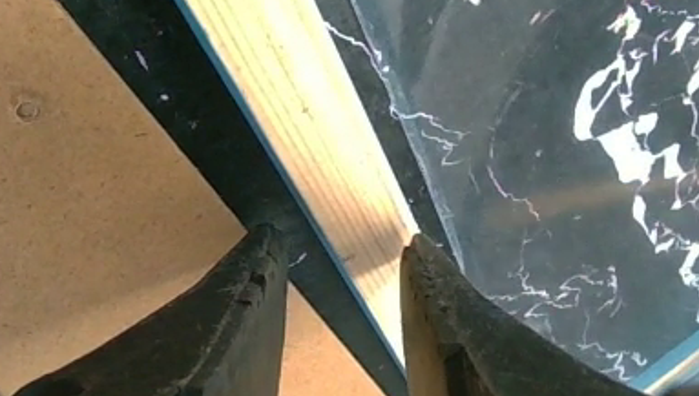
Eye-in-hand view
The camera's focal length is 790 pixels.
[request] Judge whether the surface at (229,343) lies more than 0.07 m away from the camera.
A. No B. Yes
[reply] B
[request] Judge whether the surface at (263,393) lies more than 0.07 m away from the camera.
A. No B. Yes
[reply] B
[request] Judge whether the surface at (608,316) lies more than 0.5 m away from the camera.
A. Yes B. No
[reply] B
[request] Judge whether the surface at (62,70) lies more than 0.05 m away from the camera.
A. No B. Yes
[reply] B
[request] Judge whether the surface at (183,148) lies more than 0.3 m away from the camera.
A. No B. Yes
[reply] A
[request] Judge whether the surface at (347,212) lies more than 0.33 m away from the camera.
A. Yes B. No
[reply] B
